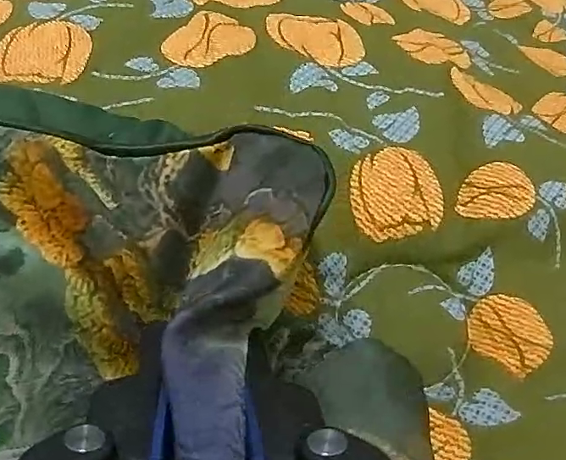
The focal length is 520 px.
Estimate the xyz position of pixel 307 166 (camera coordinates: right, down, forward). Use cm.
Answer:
(0.7, -1.6, 13.3)

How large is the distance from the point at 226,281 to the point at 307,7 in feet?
0.667

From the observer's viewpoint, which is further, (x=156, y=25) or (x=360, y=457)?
(x=156, y=25)

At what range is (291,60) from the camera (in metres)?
0.223

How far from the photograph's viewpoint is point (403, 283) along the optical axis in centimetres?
15.6

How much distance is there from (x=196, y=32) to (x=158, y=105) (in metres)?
0.061

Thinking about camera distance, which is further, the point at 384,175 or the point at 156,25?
the point at 156,25

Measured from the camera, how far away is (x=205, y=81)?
20.5cm

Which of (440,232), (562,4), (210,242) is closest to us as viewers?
(210,242)

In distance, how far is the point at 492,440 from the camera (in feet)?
0.390

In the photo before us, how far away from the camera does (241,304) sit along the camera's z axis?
0.107 m

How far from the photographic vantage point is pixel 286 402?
0.090 m

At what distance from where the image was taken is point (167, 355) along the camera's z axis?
0.318ft

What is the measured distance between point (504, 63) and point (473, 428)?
0.198m

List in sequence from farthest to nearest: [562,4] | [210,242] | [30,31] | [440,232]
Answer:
[562,4] > [30,31] > [440,232] > [210,242]

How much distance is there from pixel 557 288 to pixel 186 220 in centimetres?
11.9

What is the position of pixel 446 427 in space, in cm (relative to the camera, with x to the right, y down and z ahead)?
(4.4, 5.1, 12.4)

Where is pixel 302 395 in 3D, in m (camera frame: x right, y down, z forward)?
(0.004, 0.030, 0.093)

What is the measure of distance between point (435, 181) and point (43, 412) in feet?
0.480

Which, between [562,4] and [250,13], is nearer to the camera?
[250,13]

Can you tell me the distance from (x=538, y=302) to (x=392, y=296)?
0.160ft

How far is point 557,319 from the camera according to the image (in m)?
0.145

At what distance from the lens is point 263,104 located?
0.199 metres
